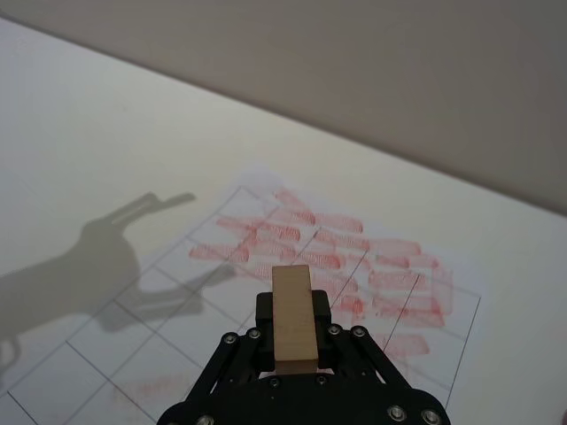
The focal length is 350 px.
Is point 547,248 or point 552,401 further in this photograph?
point 547,248

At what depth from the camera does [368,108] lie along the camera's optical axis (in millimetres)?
355

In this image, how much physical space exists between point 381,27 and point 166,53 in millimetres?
286

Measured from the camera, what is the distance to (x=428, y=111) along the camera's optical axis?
326 mm

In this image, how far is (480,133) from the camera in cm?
31.1

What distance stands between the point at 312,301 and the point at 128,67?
43.1cm

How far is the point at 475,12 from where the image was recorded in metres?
0.271

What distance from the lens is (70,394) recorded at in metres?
0.212

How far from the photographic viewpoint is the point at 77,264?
0.262 metres

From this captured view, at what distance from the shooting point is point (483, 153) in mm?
318

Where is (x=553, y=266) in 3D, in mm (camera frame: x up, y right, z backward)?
(-43, 215, -277)

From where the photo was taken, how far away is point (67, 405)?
0.685 feet

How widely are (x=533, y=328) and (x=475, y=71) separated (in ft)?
0.677

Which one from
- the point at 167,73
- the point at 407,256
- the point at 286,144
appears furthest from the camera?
the point at 167,73

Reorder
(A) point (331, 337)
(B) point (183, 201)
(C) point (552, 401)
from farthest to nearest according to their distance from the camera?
(B) point (183, 201)
(C) point (552, 401)
(A) point (331, 337)

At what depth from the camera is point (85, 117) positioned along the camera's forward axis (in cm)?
38.1

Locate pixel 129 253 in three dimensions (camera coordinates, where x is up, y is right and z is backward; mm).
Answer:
(-32, -120, -266)

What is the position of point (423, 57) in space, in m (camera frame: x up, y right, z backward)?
(0.138, 0.122, -0.306)

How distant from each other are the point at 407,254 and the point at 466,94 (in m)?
0.152

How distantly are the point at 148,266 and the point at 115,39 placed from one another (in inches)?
15.13

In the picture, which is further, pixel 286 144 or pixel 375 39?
pixel 286 144

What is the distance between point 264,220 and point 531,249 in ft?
0.732

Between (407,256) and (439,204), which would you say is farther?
(439,204)
